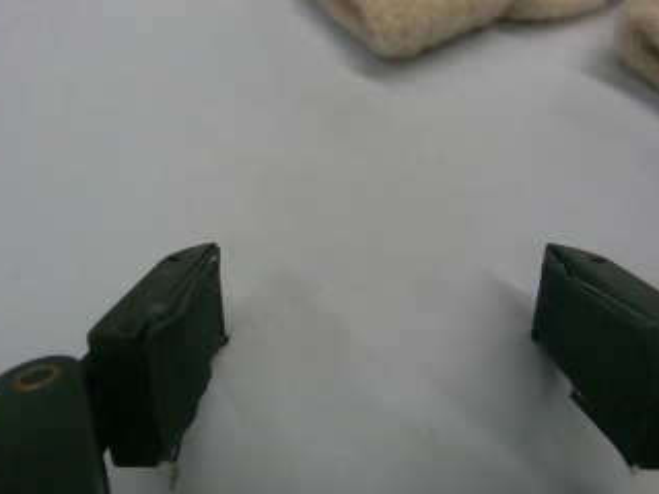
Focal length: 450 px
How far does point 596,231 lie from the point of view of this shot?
approx. 116 millimetres
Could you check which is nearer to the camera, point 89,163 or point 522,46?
point 89,163
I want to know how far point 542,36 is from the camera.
approx. 156 millimetres
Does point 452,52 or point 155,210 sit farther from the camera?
point 452,52
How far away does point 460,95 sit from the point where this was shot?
approx. 141 millimetres
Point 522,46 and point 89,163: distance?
approx. 146 millimetres
